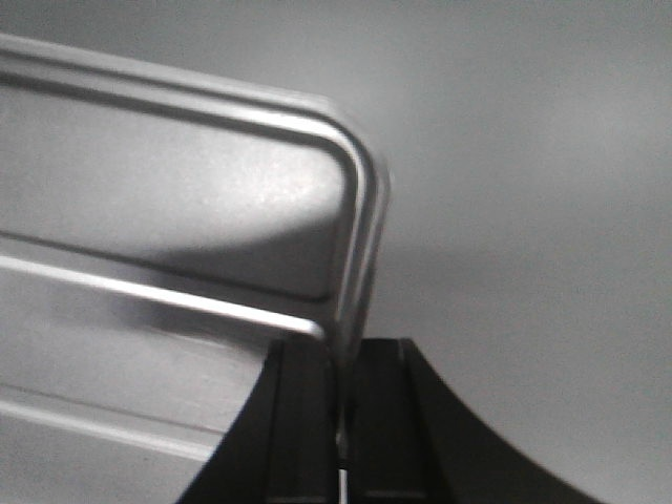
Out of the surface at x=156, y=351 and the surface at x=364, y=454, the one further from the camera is the surface at x=156, y=351.
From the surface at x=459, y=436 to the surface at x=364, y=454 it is 0.6 in.
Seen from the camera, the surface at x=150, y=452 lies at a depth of 5.7 in.
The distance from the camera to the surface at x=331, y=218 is 4.9 in.
